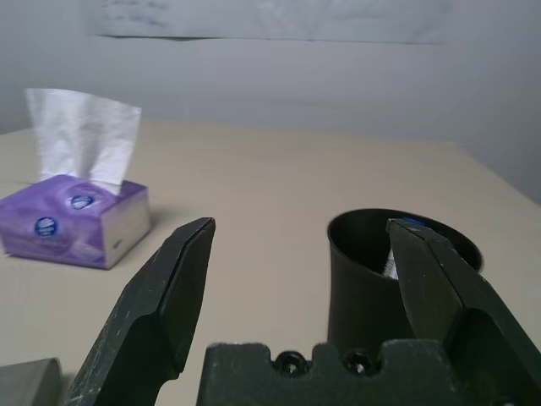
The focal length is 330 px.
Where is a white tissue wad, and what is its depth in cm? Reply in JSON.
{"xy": [85, 131], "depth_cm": 35.4}
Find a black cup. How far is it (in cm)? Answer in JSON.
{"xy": [367, 313], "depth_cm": 17.0}
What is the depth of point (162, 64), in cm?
137.0
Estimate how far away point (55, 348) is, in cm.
24.7
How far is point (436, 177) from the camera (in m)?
0.68
